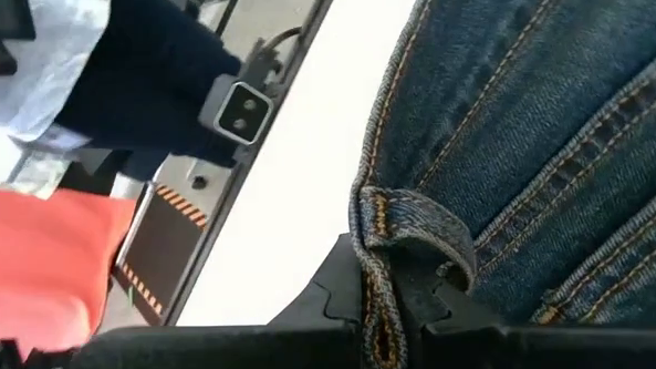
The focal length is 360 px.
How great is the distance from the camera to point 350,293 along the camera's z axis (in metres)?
0.068

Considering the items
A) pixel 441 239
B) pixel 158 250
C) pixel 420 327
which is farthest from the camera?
pixel 158 250

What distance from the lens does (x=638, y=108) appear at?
0.136 m

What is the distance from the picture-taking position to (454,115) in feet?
0.458

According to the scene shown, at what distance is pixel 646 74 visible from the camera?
0.136m

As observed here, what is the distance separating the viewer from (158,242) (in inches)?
68.02

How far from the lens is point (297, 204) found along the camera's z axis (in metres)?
0.286

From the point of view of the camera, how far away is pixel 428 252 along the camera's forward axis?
91 mm

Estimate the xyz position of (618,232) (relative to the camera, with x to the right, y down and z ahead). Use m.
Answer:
(0.111, 0.018, 0.135)

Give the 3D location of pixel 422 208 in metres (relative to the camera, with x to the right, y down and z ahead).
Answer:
(0.025, 0.006, 0.095)

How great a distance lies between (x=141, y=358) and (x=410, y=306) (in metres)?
0.045

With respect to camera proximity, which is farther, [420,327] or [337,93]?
[337,93]

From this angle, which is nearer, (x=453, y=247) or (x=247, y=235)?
(x=453, y=247)

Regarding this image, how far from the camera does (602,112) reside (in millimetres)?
139

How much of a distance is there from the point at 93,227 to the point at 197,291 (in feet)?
6.127

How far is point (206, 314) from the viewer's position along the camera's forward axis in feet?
1.020

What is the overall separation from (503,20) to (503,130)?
43 mm

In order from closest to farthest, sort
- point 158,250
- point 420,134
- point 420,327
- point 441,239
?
1. point 420,327
2. point 441,239
3. point 420,134
4. point 158,250

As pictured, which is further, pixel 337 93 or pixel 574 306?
pixel 337 93

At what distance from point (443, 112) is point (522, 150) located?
0.037 meters

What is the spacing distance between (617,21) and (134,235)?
2.073m

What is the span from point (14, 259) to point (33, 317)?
1.110 feet

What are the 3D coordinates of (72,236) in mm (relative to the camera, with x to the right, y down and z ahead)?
(-1283, 261, 1792)
